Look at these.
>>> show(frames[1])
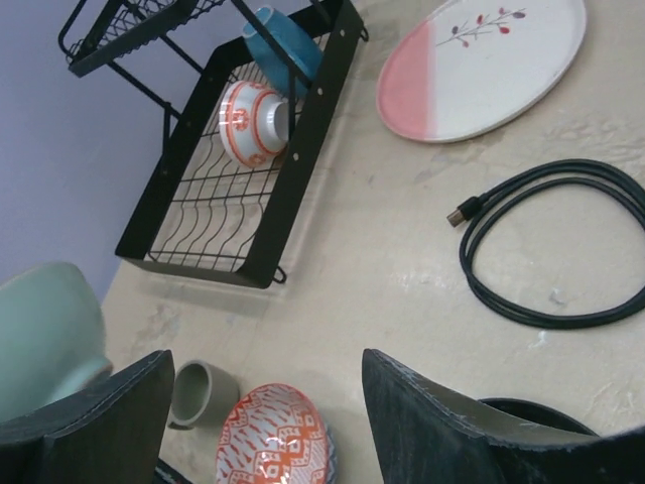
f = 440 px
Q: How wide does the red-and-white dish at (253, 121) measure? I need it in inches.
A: ~3.3 inches
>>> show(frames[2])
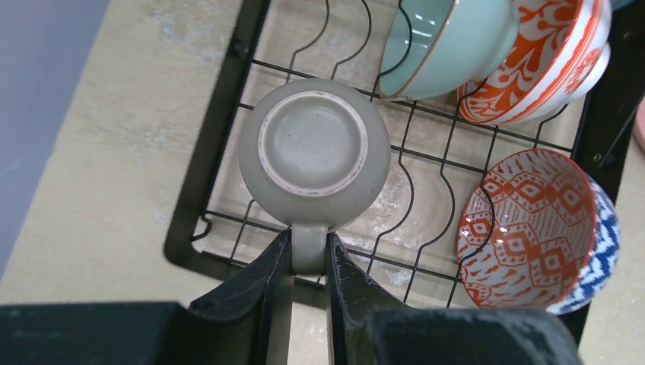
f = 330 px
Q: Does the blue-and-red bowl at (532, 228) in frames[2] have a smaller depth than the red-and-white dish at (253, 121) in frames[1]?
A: yes
